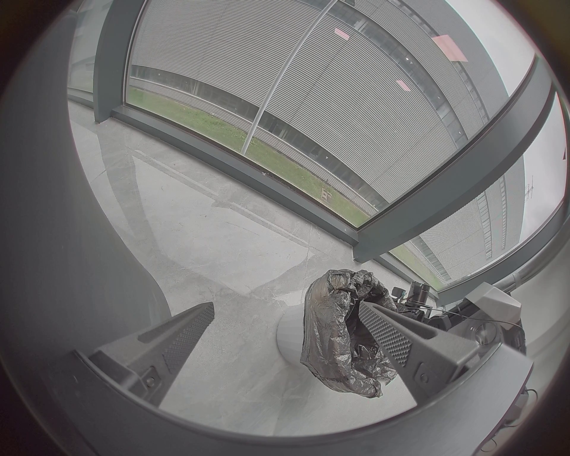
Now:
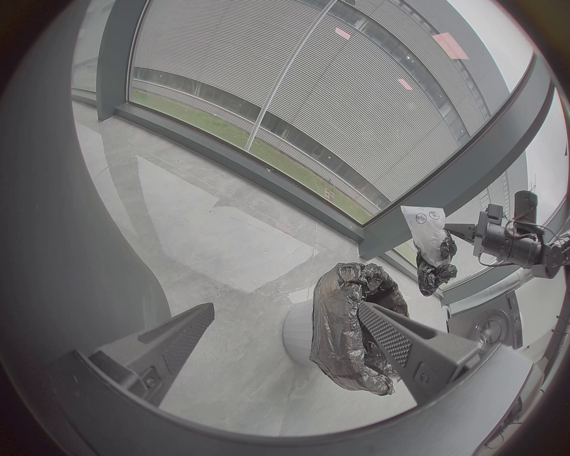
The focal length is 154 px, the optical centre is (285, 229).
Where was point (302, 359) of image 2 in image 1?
[295, 361]
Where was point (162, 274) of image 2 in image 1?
[159, 279]
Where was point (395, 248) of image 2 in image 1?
[391, 251]
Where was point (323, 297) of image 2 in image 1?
[313, 303]
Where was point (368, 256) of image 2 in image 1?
[363, 259]
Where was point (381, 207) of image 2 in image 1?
[378, 208]
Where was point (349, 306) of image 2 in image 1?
[337, 313]
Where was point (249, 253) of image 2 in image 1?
[244, 257]
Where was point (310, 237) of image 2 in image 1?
[305, 240]
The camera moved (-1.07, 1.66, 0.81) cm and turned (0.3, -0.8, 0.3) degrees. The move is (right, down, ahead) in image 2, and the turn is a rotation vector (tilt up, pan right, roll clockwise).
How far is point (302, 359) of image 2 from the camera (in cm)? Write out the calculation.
In image 1: (295, 361)
Lens distortion: too large to triangulate
Estimated depth ≈ 30.0 cm
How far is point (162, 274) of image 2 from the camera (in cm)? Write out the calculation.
In image 1: (159, 279)
Lens distortion: too large to triangulate
Estimated depth ≈ 29.2 cm
